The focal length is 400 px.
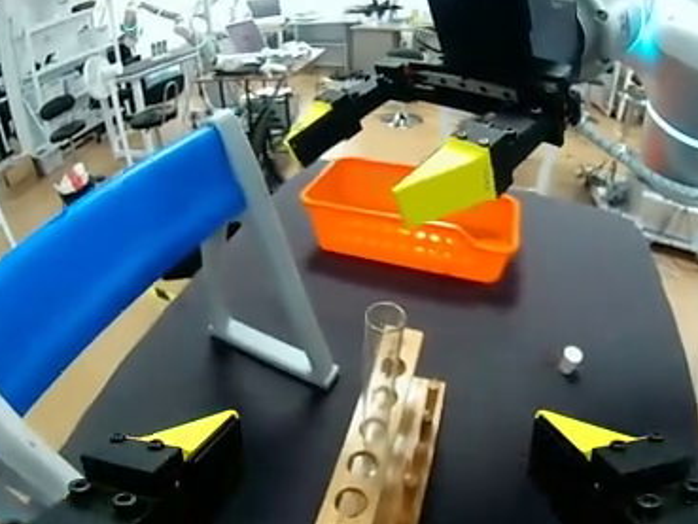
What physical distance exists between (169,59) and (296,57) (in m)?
1.494

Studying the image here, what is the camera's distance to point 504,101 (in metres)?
0.182

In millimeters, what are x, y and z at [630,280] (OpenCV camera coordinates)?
(432, 27, 508)

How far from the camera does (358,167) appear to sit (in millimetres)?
633

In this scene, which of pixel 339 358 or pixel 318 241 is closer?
pixel 339 358

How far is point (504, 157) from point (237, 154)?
0.191m

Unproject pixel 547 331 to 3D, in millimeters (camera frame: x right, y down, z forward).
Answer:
(242, 86, 445)

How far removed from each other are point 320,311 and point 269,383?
0.117 meters

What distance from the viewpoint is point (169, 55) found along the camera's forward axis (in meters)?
2.779

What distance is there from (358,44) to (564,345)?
3940 mm

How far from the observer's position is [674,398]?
341mm

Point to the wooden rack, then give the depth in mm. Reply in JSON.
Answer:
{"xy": [366, 519], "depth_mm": 221}

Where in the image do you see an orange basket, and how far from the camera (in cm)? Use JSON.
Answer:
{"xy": [415, 250], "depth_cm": 52.0}

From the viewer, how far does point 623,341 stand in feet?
1.376

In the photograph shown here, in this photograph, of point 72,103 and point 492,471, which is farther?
point 72,103

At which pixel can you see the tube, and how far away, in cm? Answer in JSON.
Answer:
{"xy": [381, 345], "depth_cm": 20.7}

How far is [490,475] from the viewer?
312mm

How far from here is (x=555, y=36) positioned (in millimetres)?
174

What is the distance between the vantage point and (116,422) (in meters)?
0.362

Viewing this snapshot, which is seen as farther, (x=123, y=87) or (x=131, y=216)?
(x=123, y=87)
